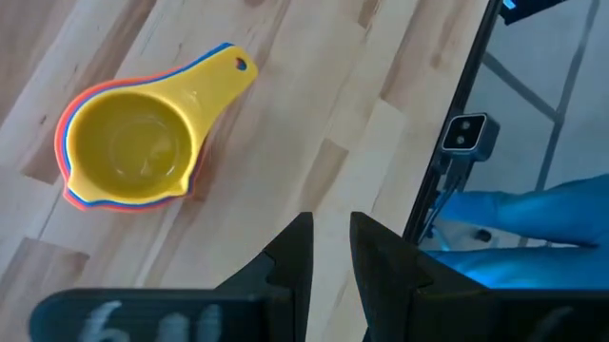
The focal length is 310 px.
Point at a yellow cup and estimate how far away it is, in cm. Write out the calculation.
Position in the image: (136, 123)
Edge pixels: (143, 79), (182, 195)
Apparent span = √((182 - 143)² + (195 - 79)²) = 122 px
Physical span ≈ 7.7 cm
Distance from the camera = focal length × physical span / apparent span = 310 × 7.7 / 122 = 19.6 cm
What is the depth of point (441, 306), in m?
0.050
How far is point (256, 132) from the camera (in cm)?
28.2
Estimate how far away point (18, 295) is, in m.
0.219
